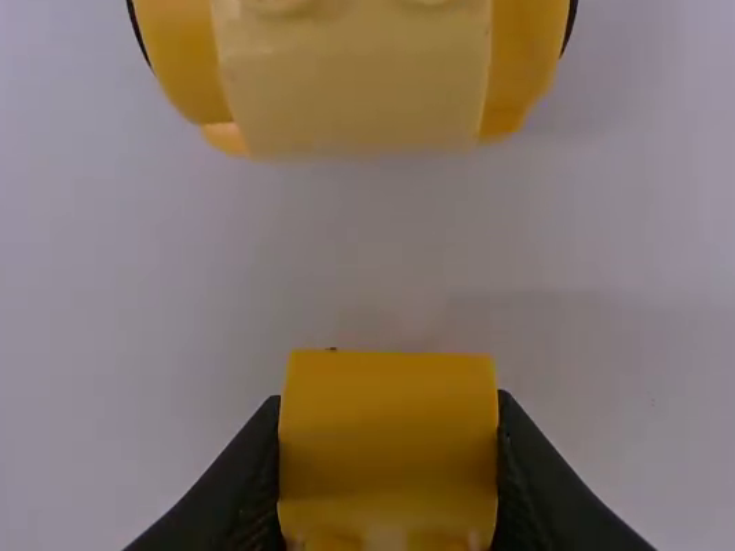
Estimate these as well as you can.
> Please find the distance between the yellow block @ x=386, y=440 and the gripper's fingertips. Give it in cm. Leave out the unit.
1.5
